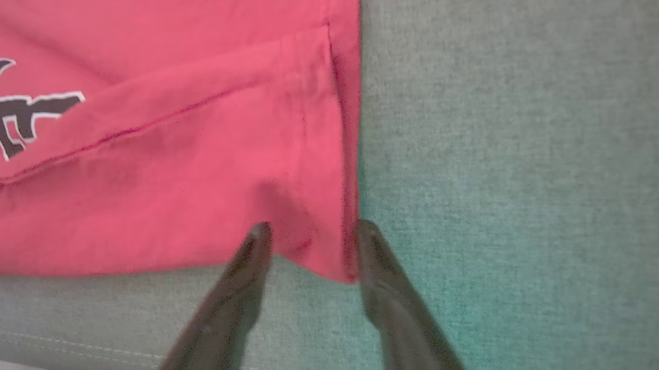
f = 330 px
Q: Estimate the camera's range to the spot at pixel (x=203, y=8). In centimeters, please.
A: roughly 16.8 cm
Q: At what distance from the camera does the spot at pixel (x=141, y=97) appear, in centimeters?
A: roughly 14.6 cm
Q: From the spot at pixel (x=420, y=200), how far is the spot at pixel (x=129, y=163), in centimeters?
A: roughly 13.4 cm
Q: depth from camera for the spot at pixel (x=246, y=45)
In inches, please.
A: roughly 6.2 in
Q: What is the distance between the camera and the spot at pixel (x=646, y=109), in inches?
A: roughly 4.3 in
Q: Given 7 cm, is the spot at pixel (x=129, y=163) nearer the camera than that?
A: no
